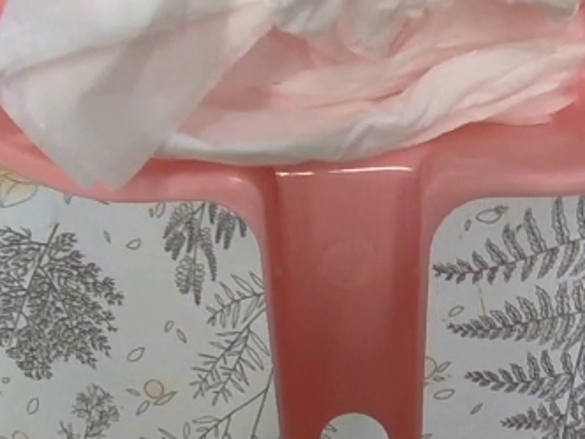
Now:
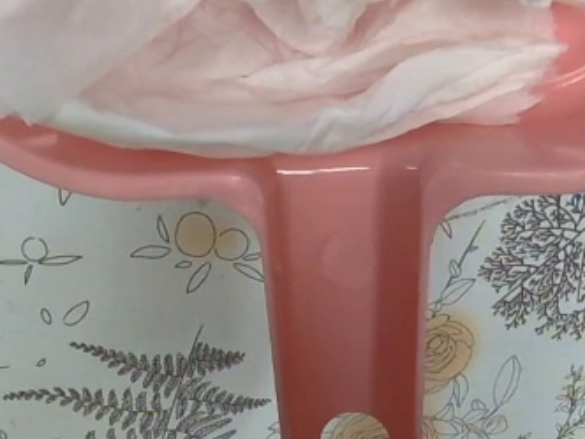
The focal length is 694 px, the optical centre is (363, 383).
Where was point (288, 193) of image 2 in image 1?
moved
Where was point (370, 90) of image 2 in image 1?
moved
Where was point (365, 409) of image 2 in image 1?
moved
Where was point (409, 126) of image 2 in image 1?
moved
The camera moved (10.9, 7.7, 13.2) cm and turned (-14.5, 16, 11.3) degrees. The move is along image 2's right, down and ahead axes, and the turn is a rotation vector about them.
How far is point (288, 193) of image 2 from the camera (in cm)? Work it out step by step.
In image 1: it moved, so can't triangulate
Estimated depth ~ 10.5 cm
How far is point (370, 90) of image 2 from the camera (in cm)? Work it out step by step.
In image 1: it moved, so can't triangulate
Estimated depth ~ 10.1 cm
